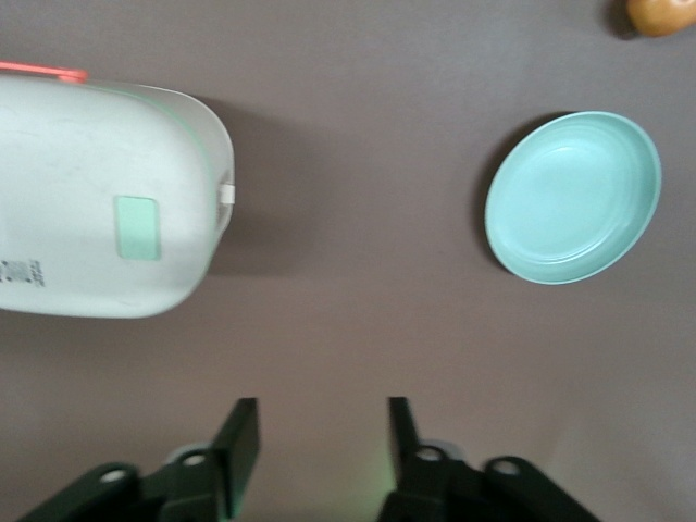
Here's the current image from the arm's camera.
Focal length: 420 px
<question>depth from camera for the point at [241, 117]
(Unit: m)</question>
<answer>0.426 metres</answer>
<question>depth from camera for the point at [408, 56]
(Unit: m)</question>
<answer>0.416 metres</answer>
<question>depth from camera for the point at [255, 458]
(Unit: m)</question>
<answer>0.141 metres</answer>
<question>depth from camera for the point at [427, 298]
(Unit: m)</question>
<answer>0.526 metres</answer>
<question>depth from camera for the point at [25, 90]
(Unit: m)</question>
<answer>0.250 metres</answer>
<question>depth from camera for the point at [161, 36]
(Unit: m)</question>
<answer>0.391 metres</answer>
